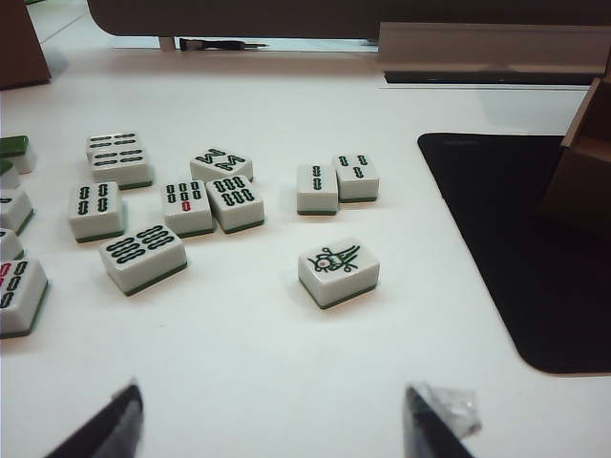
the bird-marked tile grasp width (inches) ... 2.0
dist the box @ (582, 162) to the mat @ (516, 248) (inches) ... 3.0
